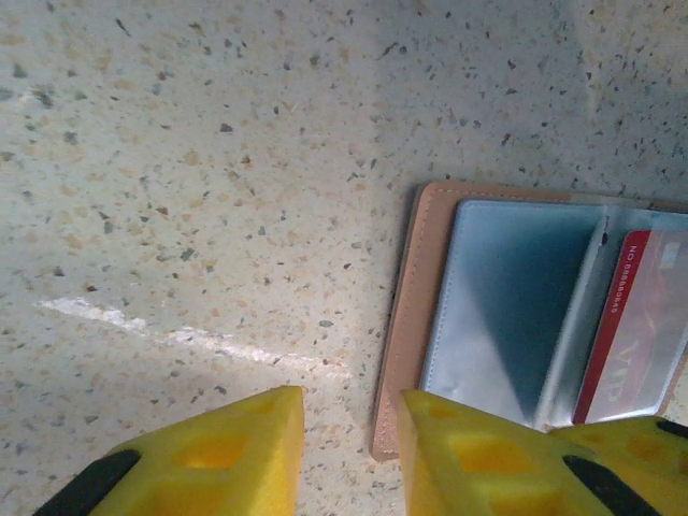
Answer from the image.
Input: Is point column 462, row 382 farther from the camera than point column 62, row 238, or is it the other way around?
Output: point column 462, row 382
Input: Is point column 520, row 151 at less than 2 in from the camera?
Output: nope
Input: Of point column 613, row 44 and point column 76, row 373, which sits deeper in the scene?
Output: point column 613, row 44
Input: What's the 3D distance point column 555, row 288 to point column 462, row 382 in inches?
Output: 1.9 in
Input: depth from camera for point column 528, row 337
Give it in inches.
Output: 6.1 in
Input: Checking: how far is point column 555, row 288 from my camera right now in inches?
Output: 6.0 in
